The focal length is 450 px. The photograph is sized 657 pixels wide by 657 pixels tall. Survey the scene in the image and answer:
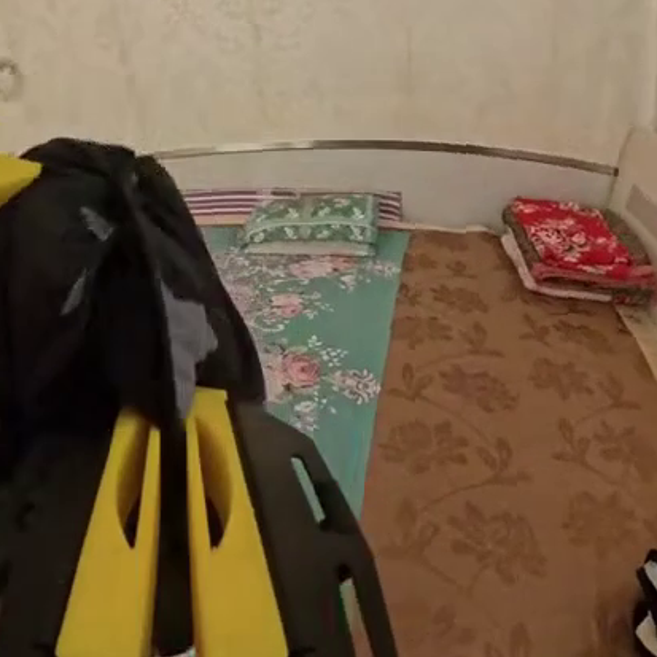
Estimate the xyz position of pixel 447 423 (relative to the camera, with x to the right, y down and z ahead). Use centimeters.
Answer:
(27.3, 20.0, 100.0)

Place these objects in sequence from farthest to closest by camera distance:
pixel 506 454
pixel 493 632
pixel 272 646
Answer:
pixel 506 454 > pixel 493 632 > pixel 272 646

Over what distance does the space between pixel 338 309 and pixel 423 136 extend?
870 mm

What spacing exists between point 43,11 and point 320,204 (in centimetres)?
145.5

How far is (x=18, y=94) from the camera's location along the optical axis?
5.331 feet

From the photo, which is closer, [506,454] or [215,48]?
[506,454]

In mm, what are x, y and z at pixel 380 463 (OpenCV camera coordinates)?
(115, 264, 895)

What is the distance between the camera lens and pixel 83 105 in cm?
168.0

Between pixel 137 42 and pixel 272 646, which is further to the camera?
pixel 137 42

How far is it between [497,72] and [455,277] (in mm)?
807

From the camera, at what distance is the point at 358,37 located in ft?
5.020

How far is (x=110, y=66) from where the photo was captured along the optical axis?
5.189 ft

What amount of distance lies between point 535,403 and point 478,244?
34.78 inches

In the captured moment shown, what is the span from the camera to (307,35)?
1532 millimetres

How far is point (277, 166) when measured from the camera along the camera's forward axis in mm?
1826

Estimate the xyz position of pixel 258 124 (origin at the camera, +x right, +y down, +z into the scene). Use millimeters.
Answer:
(-235, -827, 1740)

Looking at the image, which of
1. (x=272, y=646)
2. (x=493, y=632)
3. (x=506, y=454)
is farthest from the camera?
(x=506, y=454)

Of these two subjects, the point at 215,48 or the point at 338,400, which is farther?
the point at 215,48

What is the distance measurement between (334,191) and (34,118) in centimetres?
143.4

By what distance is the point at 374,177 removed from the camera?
5.995ft

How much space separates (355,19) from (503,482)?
1.545 meters

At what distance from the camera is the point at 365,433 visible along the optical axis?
0.955m

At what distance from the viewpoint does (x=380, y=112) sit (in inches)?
66.57
